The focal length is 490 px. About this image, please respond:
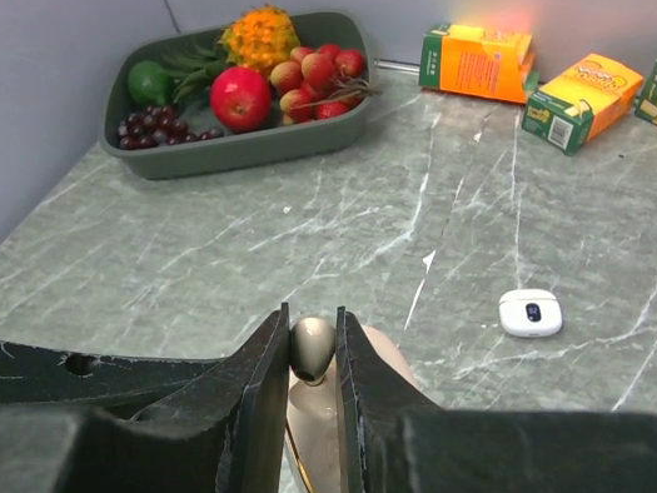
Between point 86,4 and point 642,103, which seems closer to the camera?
point 642,103

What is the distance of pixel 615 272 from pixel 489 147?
8.22 inches

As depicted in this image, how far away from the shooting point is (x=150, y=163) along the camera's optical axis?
60.3cm

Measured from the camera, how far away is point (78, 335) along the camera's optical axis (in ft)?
1.696

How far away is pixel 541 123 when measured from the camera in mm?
582

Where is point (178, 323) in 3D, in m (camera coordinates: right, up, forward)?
(-0.156, -0.080, 0.509)

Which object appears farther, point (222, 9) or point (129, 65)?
point (222, 9)

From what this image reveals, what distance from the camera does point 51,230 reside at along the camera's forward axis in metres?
0.616

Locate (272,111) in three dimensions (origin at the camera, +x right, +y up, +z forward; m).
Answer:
(-0.075, 0.179, 0.662)

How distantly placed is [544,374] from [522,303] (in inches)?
2.57

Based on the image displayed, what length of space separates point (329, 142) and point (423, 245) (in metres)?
0.179

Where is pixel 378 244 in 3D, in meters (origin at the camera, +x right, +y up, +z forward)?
(0.054, 0.002, 0.536)

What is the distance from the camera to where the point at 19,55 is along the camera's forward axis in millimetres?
616

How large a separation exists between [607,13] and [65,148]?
73.0 centimetres

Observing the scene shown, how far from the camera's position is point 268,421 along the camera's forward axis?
9.0 centimetres

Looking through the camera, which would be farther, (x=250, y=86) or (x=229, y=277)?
(x=250, y=86)

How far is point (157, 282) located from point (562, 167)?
1.569ft

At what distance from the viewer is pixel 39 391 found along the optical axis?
0.423ft

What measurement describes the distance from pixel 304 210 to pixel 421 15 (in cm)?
33.3

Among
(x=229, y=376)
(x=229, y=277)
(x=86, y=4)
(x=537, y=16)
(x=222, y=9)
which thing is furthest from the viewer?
(x=222, y=9)

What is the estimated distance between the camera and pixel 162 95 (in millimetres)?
683

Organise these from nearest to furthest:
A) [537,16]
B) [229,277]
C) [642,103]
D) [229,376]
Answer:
1. [229,376]
2. [229,277]
3. [642,103]
4. [537,16]

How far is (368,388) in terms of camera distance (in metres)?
0.087
